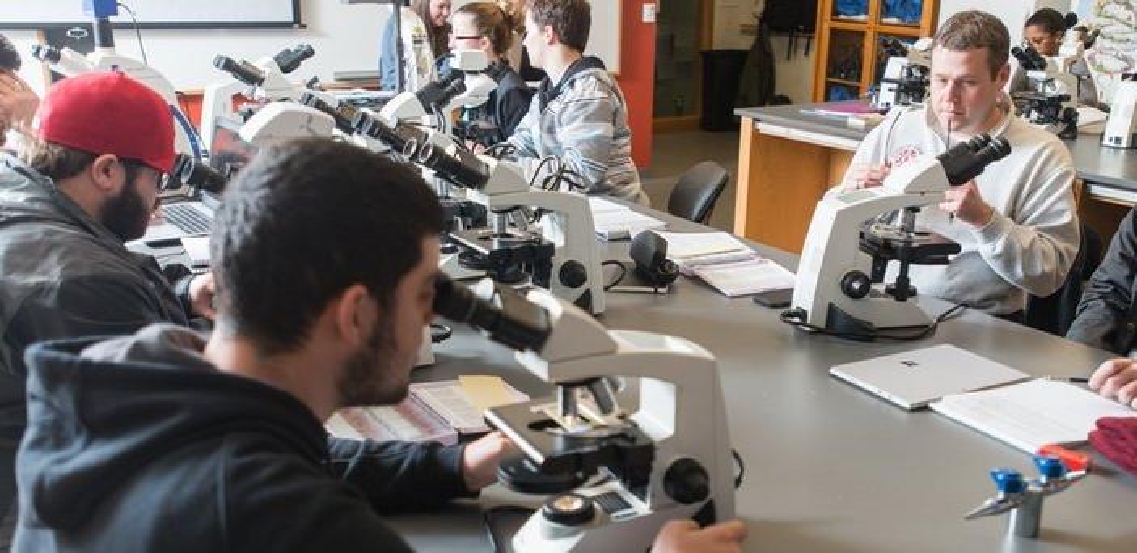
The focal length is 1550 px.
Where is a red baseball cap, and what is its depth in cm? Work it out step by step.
Pixel: (109, 118)
Opposite edges: (42, 101), (172, 135)
Size in the image = sqrt((172 - 42)^2 + (135 - 101)^2) = 134 px
Physical size: about 21.8 cm
Depth = focal length * physical size / size in the image = 1550 * 21.8 / 134 = 252.2 cm
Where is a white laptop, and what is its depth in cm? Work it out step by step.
Pixel: (925, 375)
Opposite edges: (832, 374), (1029, 375)
Size in the image = sqrt((1029 - 832)^2 + (375 - 374)^2) = 197 px
Physical size: about 33.6 cm
Depth = focal length * physical size / size in the image = 1550 * 33.6 / 197 = 264.4 cm
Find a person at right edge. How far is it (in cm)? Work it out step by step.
Pixel: (998, 199)
Opposite edges: (940, 28), (1021, 319)
Size in the image = sqrt((1021 - 940)^2 + (319 - 28)^2) = 302 px
Physical size: about 63.3 cm
Depth = focal length * physical size / size in the image = 1550 * 63.3 / 302 = 324.9 cm
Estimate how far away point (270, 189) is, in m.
1.849
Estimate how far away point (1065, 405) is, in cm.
252.6
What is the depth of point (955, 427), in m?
2.473
